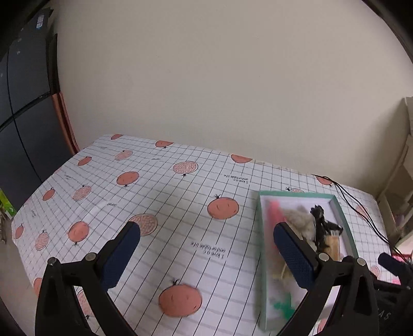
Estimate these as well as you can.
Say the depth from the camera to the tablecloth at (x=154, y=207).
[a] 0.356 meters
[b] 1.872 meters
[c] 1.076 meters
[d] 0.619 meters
a
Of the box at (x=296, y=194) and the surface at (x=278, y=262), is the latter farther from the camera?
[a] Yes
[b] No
b
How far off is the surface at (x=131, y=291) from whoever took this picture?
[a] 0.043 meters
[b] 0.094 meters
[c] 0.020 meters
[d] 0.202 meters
d
